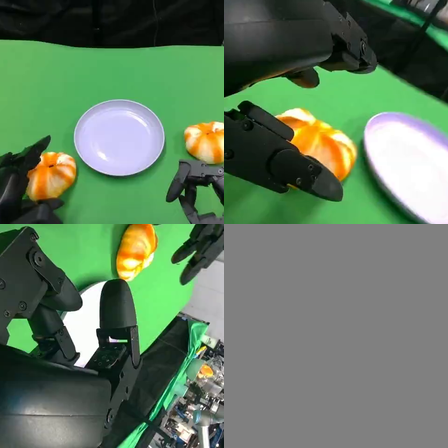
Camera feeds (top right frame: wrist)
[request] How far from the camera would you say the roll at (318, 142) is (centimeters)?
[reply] 19.2cm.
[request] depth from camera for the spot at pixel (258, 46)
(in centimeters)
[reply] I'd estimate 6.1cm.
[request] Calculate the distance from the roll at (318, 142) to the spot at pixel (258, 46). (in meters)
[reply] Looks like 0.140m.
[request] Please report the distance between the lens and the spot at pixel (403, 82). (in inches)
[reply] It's about 21.3in away.
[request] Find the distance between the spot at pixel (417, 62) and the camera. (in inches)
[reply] 33.0in.
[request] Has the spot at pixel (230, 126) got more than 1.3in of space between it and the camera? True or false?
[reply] True
